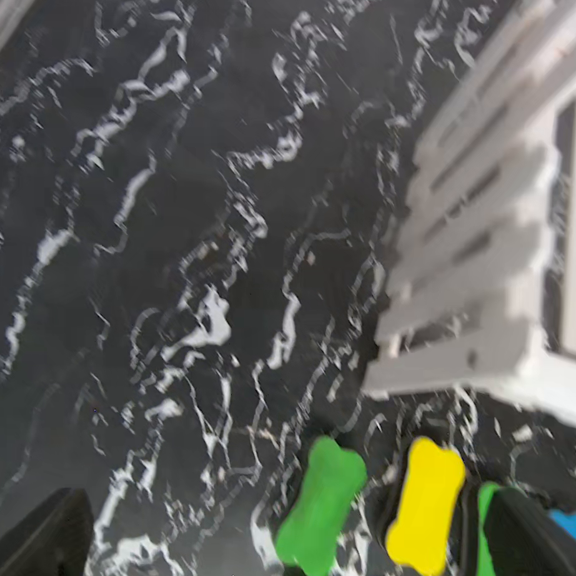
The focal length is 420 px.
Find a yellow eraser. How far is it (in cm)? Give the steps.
Pixel: (435, 473)
Edge pixels: (400, 501), (453, 514)
Span in the image = sqrt((453 - 400)**2 + (514 - 501)**2) = 55 px
Actual span ~ 3.6 cm
Depth = focal length * actual span / span in the image = 420 * 3.6 / 55 = 27.5 cm
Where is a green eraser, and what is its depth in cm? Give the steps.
Pixel: (335, 476)
Edge pixels: (296, 499), (346, 518)
Span in the image = sqrt((346 - 296)**2 + (518 - 499)**2) = 53 px
Actual span ~ 3.3 cm
Depth = focal length * actual span / span in the image = 420 * 3.3 / 53 = 26.2 cm
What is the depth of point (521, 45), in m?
0.223
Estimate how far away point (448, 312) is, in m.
0.207
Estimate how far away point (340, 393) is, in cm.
30.0
